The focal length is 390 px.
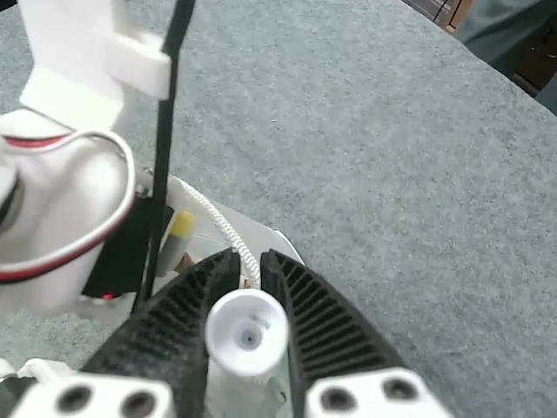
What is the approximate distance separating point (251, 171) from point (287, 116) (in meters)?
0.08

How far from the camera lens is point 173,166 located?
395 mm

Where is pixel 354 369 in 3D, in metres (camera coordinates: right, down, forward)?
(0.017, 0.035, 0.085)

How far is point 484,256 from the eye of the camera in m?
0.36

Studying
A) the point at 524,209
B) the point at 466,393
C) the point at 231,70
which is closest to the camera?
the point at 466,393

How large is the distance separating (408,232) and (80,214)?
11.68 inches

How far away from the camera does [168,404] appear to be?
0.07 m

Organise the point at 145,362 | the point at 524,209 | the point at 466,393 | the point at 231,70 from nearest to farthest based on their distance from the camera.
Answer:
1. the point at 145,362
2. the point at 466,393
3. the point at 524,209
4. the point at 231,70

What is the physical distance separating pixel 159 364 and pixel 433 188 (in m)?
0.35

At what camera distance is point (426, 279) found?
1.137ft

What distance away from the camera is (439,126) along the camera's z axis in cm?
41.5

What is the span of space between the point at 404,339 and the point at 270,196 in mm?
171

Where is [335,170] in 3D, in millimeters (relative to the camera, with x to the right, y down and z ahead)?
(61, -34, 393)

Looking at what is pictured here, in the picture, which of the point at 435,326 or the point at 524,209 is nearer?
the point at 435,326

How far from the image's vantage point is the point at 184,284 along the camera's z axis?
0.365ft

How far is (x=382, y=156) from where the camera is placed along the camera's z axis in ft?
1.31

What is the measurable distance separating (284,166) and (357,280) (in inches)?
5.18

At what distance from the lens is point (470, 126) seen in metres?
0.41

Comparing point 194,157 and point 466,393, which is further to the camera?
point 194,157

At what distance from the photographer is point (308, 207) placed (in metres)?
0.38

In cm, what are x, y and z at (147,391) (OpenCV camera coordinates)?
(-2.4, 3.5, 7.4)

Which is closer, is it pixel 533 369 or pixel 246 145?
pixel 533 369

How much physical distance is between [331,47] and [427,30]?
0.394 ft
